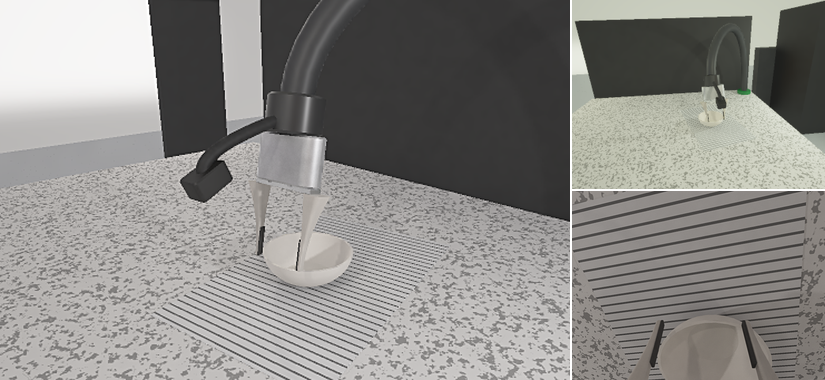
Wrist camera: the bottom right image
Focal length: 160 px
The depth of the bowl seen at (708, 350) is 20.1 cm.
The depth of the spot at pixel (765, 268) is 15.6 cm.
The depth of the spot at pixel (766, 287) is 16.4 cm.
The depth of the spot at pixel (755, 311) is 17.7 cm.
The depth of the spot at pixel (720, 236) is 14.7 cm.
The depth of the spot at pixel (788, 314) is 17.6 cm.
Depth comparison of the spot at pixel (677, 358) and the spot at pixel (693, 265): the farther is the spot at pixel (677, 358).
